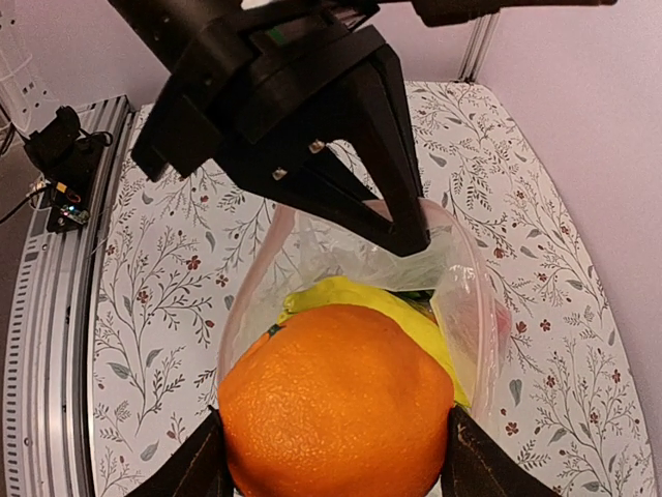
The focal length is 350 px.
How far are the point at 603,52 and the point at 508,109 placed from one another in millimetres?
264

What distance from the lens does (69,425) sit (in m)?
0.294

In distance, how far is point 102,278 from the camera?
0.391 meters

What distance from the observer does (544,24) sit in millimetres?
440

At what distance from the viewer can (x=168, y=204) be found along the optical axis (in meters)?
0.453

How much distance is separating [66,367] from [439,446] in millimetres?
442

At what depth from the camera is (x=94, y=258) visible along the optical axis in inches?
15.94

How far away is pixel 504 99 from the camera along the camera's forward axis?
610mm

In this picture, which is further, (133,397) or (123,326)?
(123,326)

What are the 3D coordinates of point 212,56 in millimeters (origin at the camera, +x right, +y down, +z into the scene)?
(-26, -41, 66)

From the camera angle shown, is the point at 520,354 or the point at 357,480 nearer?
the point at 357,480

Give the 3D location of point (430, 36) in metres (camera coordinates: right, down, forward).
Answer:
(0.199, -0.422, 0.607)

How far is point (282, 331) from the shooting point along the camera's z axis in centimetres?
9.1

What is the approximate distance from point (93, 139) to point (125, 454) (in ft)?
1.615

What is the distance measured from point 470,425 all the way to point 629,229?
49.1cm

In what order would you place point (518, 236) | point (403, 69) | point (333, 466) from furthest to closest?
point (403, 69) → point (518, 236) → point (333, 466)

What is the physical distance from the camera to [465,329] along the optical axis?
12.4cm

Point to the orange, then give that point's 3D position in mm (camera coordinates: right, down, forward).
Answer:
(331, 415), at (0, 37, 72)
